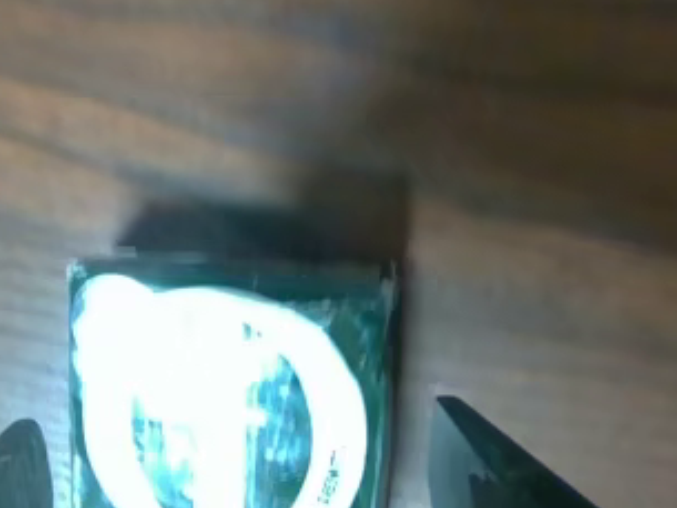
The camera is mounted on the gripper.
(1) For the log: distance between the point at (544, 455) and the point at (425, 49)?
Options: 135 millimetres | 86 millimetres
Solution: 86 millimetres
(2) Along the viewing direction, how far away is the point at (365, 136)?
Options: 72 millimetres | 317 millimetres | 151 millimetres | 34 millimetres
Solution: 151 millimetres
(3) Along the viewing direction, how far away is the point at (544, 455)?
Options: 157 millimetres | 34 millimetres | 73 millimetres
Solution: 157 millimetres
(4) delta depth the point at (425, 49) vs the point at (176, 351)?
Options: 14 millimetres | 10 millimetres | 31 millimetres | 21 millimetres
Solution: 31 millimetres
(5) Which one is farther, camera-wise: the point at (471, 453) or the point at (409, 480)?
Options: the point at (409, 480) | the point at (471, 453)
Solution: the point at (409, 480)
